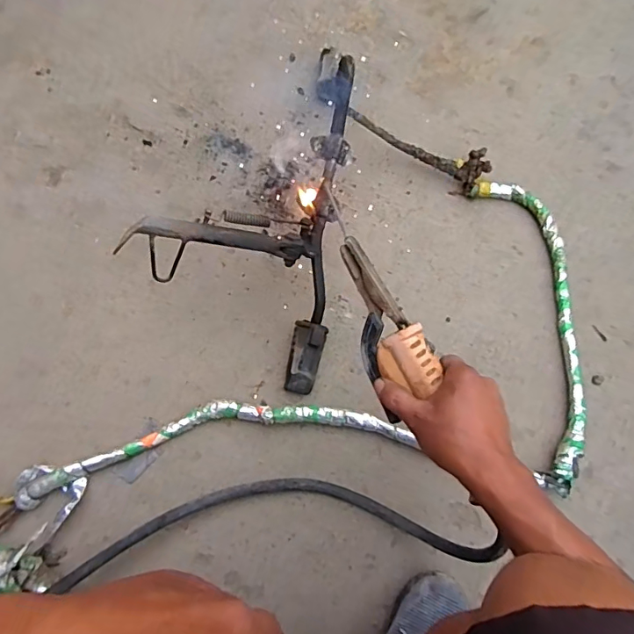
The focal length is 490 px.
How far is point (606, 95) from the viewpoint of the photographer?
791mm

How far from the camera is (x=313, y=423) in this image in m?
0.636

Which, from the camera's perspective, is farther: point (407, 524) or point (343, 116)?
point (343, 116)

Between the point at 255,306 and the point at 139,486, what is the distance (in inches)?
10.76

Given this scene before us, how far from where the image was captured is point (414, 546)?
0.604 meters

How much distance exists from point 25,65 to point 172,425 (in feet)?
2.023

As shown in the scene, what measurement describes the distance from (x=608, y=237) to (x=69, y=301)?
2.542ft

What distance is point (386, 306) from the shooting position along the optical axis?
19.01 inches

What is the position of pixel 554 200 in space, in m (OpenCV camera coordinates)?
(0.351, -0.172, 0.726)

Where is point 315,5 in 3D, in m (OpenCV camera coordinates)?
(-0.002, -0.522, 0.825)

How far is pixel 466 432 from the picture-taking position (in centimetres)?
41.9

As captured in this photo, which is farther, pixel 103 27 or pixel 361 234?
pixel 103 27

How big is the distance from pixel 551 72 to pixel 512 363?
1.615ft

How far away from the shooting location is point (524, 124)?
774 mm

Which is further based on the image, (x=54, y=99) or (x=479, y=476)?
(x=54, y=99)

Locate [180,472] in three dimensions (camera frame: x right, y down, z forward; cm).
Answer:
(-17.2, 19.6, 61.8)

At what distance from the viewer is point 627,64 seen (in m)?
0.806

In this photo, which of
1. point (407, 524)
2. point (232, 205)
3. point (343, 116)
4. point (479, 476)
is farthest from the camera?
point (232, 205)

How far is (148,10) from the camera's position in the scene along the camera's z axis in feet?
2.620

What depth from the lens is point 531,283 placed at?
2.311 feet

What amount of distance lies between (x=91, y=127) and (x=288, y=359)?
46.8 cm

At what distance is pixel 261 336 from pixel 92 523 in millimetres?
308

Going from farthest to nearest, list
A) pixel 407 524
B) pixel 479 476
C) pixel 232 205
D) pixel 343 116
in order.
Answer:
pixel 232 205, pixel 343 116, pixel 407 524, pixel 479 476
